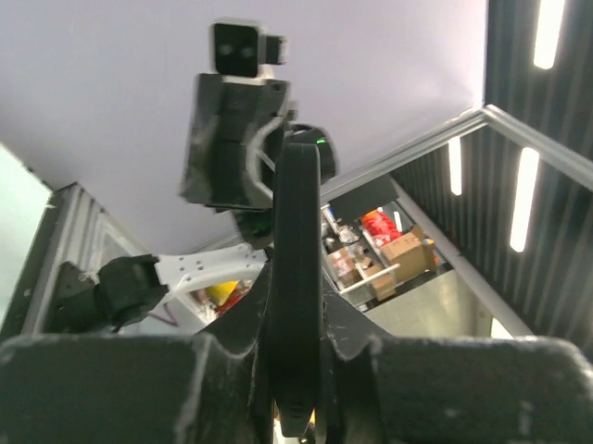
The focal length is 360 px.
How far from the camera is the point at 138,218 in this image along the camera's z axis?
2.681 ft

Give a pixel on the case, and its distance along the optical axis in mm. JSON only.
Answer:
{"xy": [296, 231], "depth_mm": 91}

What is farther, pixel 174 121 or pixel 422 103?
pixel 422 103

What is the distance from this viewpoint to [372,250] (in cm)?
463.1

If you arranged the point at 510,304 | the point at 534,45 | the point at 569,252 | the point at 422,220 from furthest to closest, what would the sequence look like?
1. the point at 422,220
2. the point at 510,304
3. the point at 569,252
4. the point at 534,45

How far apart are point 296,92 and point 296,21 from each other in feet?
0.423

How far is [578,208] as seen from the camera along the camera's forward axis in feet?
8.023

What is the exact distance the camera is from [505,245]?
3582mm

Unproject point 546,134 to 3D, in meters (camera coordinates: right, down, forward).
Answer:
(1.616, -0.591, 2.348)

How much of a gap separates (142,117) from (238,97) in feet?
1.582

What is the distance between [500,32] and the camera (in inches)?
91.56

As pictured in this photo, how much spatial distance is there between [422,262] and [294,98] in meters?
4.041

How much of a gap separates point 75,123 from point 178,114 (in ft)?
0.590

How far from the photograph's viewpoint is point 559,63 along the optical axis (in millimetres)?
2009

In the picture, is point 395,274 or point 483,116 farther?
point 395,274

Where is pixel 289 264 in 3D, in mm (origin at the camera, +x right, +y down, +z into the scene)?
(-2, 9, 86)

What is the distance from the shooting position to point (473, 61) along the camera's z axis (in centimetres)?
82.6

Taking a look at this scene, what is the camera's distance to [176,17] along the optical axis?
588 millimetres
